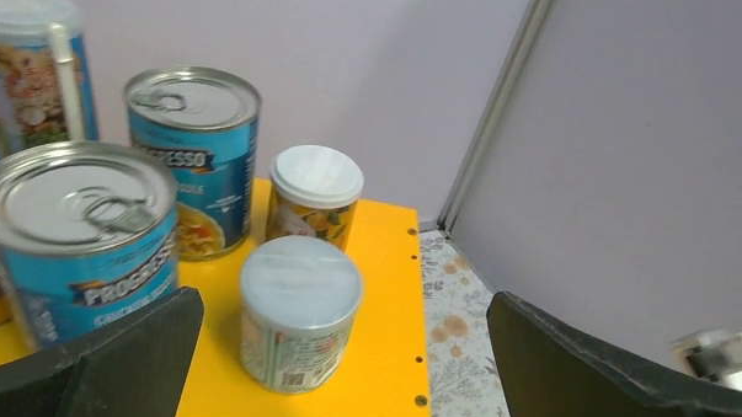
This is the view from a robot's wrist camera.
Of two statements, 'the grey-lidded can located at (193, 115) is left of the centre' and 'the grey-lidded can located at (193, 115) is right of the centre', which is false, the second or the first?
The second.
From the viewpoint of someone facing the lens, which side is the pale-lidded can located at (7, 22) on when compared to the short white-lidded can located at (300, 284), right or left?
Right.
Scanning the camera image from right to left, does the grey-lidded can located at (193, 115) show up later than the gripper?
Yes.
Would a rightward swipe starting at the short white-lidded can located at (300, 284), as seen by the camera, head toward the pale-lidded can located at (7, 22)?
No.
